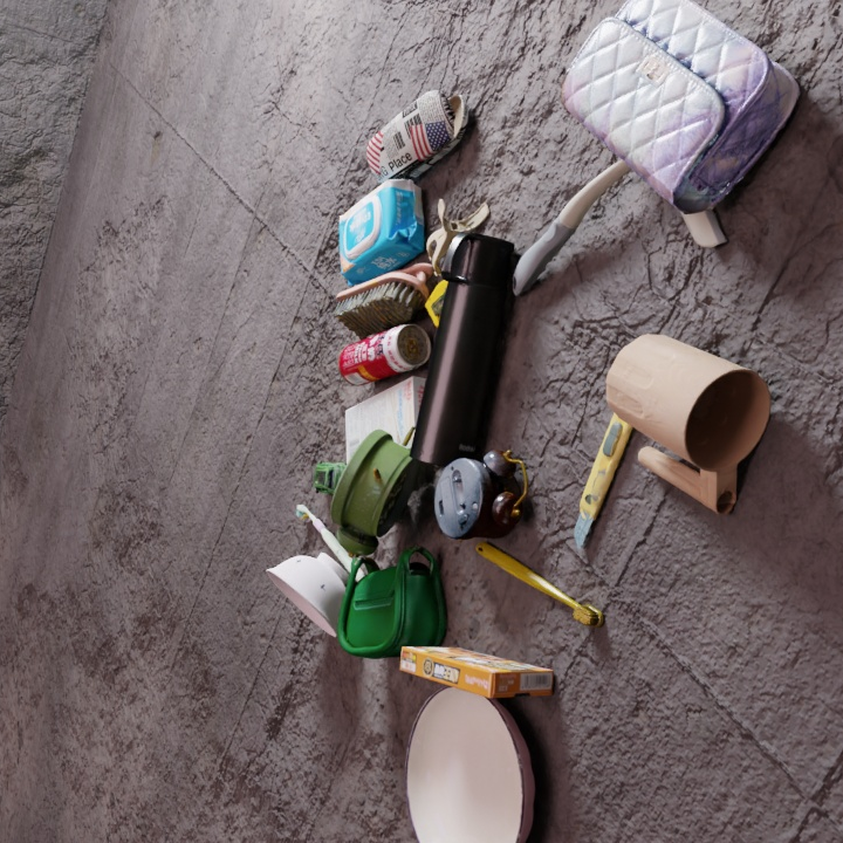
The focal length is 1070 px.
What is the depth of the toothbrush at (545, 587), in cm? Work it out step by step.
Edge pixels: (476, 546), (601, 624)
Physical size across the view ≈ 14.2 cm
Size in the image = √((601 − 476)² + (624 − 546)²) = 147 px
Depth = focal length × physical size ÷ size in the image = 1070 × 14.2 ÷ 147 = 103.4 cm
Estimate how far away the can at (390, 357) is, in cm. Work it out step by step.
Edge pixels: (338, 369), (430, 340)
Physical size across the view ≈ 11.6 cm
Size in the image = √((430 − 338)² + (369 − 340)²) = 96 px
Depth = focal length × physical size ÷ size in the image = 1070 × 11.6 ÷ 96 = 129.3 cm
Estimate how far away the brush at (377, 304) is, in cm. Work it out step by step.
Edge pixels: (333, 309), (433, 274)
Physical size across the view ≈ 12.7 cm
Size in the image = √((433 − 333)² + (309 − 274)²) = 106 px
Depth = focal length × physical size ÷ size in the image = 1070 × 12.7 ÷ 106 = 128.2 cm
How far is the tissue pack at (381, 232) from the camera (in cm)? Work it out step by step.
Edge pixels: (382, 182), (382, 274)
Physical size across the view ≈ 11.4 cm
Size in the image = 274 − 182 = 92 px
Depth = focal length × physical size ÷ size in the image = 1070 × 11.4 ÷ 92 = 132.6 cm
